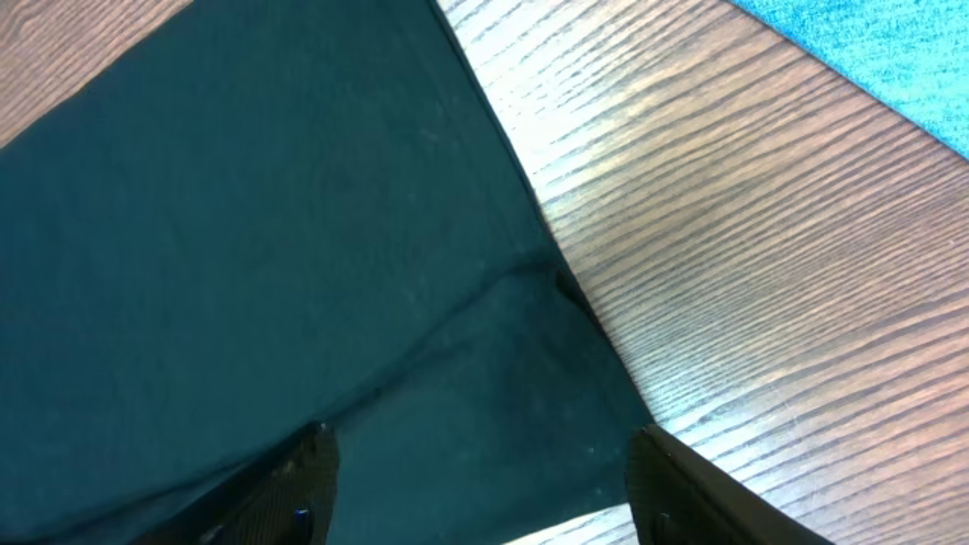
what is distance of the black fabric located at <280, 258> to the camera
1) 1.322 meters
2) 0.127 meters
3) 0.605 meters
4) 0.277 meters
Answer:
4)
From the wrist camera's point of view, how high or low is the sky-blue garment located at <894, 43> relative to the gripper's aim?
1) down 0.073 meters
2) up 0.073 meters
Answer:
2)
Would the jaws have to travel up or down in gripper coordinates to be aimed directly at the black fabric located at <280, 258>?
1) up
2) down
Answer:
2)
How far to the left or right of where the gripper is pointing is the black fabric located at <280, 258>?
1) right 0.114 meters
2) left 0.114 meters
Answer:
2)
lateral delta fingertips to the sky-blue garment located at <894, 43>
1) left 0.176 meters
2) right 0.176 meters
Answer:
2)
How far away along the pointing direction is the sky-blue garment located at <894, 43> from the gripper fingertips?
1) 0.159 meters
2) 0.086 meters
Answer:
1)
